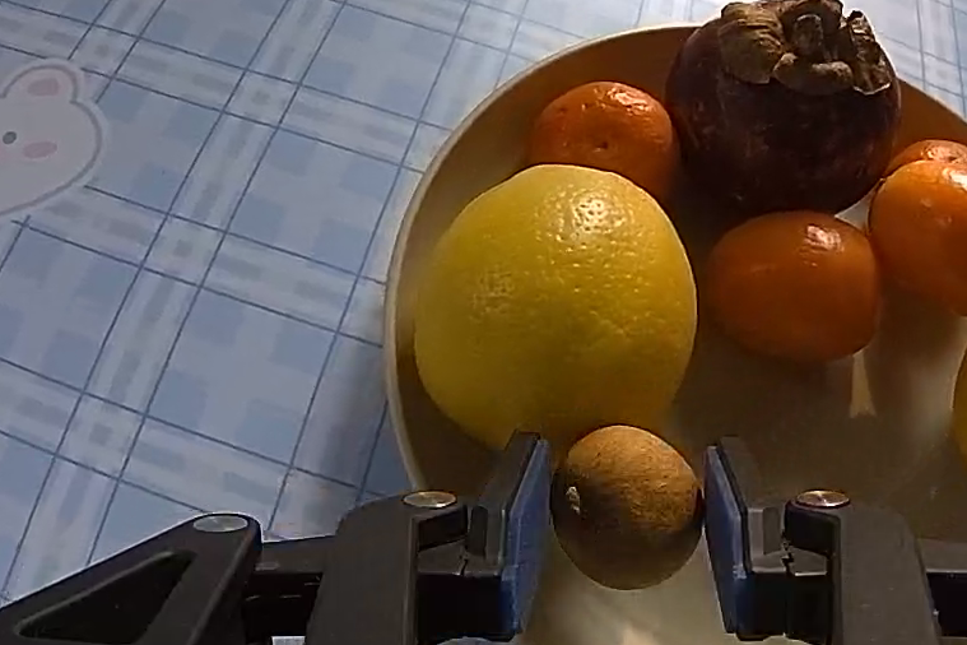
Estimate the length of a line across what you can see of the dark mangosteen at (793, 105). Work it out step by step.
True size: about 5.5 cm
Edge pixels: (673, 122), (898, 92)
Size in pixels = sqrt((898 - 673)^2 + (122 - 92)^2) = 227 px
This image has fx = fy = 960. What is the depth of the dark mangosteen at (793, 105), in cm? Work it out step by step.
Distance from the camera = focal length * true size / size in pixels = 960 * 5.5 / 227 = 23.3 cm
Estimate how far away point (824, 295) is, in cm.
20.7
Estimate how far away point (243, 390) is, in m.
0.20
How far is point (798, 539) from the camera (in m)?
0.11
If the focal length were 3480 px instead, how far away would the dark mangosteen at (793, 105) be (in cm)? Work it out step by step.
Distance from the camera = focal length * true size / size in pixels = 3480 * 5.5 / 227 = 84.3 cm
